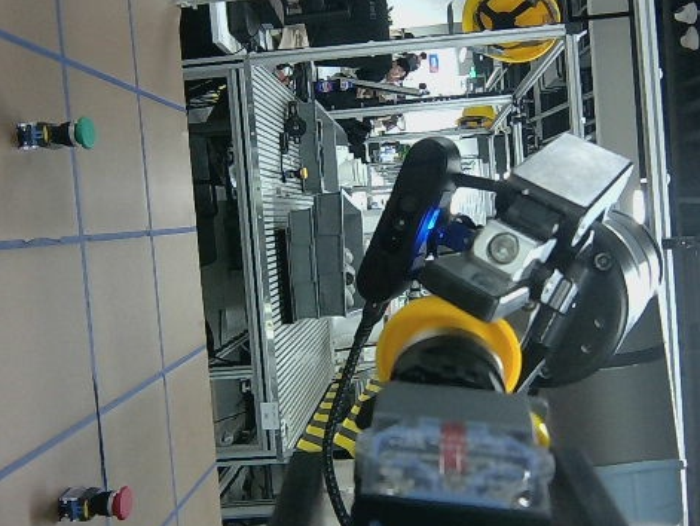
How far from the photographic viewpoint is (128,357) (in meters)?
1.075

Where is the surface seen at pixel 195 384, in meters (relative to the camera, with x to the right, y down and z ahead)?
(-0.298, 0.234, 1.357)

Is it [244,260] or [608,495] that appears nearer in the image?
[608,495]

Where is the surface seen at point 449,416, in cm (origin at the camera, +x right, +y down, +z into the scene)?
(2.0, 3.1, 13.7)

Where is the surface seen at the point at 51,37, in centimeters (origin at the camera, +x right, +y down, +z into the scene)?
(-38.5, -29.1, 89.5)

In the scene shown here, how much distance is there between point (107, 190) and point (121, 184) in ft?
0.146

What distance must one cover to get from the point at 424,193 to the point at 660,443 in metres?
0.210

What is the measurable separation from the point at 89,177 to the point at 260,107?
3.784 feet

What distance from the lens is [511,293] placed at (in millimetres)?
191

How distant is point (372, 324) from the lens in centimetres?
36.8

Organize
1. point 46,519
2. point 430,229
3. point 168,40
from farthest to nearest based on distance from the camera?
point 168,40, point 46,519, point 430,229

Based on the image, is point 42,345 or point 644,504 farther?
point 42,345

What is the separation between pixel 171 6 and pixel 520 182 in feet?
4.279

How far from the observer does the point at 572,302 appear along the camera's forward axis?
0.882ft

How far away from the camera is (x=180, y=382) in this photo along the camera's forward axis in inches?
50.60

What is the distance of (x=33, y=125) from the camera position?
0.823 meters

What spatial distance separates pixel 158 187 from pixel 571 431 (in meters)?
0.988

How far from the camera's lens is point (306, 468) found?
14.7cm

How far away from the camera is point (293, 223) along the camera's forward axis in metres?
2.335

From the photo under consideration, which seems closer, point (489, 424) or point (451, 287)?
point (489, 424)

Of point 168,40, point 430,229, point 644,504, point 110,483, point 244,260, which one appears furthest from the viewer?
point 244,260

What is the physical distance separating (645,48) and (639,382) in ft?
3.787

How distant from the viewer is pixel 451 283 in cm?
18.5
